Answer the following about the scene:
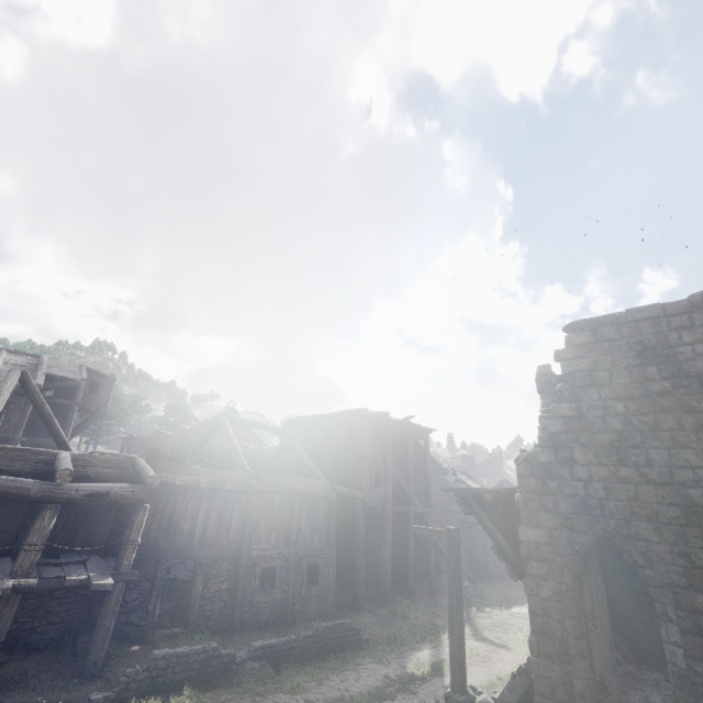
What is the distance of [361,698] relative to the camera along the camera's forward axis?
975cm

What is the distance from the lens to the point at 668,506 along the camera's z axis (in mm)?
8070

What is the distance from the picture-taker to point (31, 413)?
81.4ft

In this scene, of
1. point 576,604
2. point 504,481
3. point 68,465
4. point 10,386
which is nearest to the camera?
point 576,604

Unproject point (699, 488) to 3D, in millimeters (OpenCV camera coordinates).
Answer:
(7762, 3053, 7848)

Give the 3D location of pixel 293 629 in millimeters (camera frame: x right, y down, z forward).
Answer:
(-2320, 11202, 14141)

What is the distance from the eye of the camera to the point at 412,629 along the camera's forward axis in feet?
53.5

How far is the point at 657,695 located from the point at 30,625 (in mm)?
17548

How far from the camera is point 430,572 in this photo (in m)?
23.2

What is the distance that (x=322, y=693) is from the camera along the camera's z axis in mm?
9820

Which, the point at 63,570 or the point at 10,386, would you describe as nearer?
the point at 63,570

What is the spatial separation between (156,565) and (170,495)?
2.29 metres

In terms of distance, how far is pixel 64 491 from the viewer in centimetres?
975

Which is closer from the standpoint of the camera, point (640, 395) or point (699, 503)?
point (699, 503)

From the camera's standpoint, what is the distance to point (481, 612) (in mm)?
20203

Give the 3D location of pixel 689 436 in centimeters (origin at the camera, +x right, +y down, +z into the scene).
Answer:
(788, 198, 820)

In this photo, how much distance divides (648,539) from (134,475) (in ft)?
50.6

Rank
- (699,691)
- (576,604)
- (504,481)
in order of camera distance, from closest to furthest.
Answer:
1. (699,691)
2. (576,604)
3. (504,481)

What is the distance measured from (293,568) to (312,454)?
924cm

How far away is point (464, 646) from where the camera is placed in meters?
8.78

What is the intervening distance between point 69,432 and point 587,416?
3014 centimetres

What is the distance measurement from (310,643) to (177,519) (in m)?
6.57
